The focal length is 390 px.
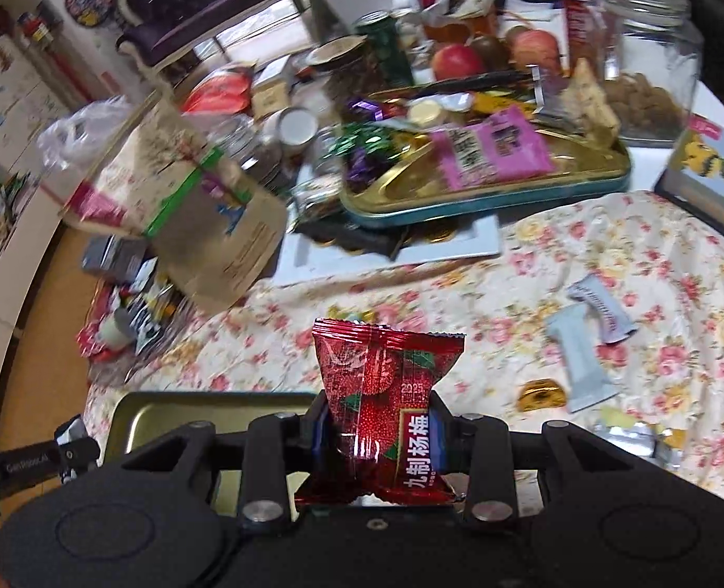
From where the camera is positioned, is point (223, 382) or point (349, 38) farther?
point (349, 38)

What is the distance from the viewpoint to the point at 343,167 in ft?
1.212

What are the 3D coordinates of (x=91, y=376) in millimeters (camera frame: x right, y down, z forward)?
(-362, 107, 420)

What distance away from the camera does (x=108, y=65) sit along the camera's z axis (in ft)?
5.305

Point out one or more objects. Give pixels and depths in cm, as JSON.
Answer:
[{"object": "red waxberry snack packet", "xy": [384, 406], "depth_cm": 11.2}]

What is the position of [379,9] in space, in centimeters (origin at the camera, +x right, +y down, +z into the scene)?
(2.3, -48.4, 53.4)

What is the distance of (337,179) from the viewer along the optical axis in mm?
401

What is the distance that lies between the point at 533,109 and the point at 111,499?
1.400ft

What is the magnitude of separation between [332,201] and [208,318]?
0.631 feet

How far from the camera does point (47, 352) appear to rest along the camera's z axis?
1143 mm

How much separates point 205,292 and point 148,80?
2173 millimetres

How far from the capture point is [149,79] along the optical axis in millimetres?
1793

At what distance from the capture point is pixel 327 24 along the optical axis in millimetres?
455

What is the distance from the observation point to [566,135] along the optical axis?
0.322m

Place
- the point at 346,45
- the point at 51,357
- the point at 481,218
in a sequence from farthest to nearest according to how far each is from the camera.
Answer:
the point at 51,357
the point at 346,45
the point at 481,218

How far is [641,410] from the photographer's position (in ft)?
0.748

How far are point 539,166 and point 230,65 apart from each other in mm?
642

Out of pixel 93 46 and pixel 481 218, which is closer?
pixel 481 218
